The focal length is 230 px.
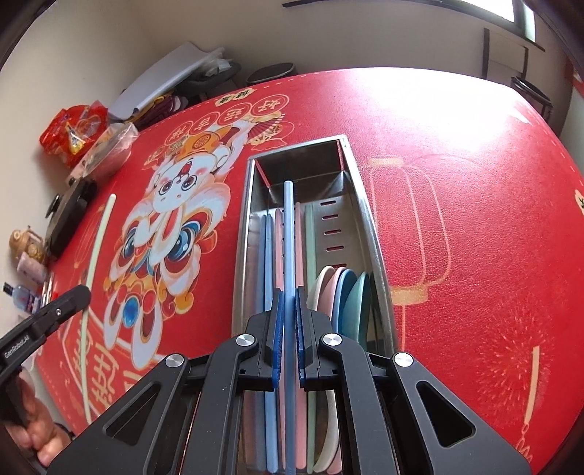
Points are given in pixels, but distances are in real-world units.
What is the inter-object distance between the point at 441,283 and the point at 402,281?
3.3cm

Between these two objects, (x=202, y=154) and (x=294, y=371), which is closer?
(x=294, y=371)

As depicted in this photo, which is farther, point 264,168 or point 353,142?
point 353,142

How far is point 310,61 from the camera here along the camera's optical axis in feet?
2.803

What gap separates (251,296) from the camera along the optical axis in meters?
0.152

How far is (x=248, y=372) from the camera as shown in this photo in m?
0.065

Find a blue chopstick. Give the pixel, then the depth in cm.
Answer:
(288, 234), 14.5 cm

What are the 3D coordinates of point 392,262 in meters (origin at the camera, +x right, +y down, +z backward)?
(0.081, 0.015, -0.162)

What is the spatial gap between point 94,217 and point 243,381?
21.41 inches

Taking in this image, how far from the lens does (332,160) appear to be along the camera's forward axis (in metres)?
0.208

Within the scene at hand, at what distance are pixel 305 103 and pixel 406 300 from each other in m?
0.324

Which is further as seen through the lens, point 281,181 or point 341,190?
point 281,181

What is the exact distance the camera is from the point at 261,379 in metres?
0.063

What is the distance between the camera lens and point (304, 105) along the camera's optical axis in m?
0.314

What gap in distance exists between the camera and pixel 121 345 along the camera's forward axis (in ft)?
0.632

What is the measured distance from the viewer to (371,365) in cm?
6.6

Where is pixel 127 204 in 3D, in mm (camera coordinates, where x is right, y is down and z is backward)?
(-295, -71, -334)

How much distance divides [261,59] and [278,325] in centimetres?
124.7
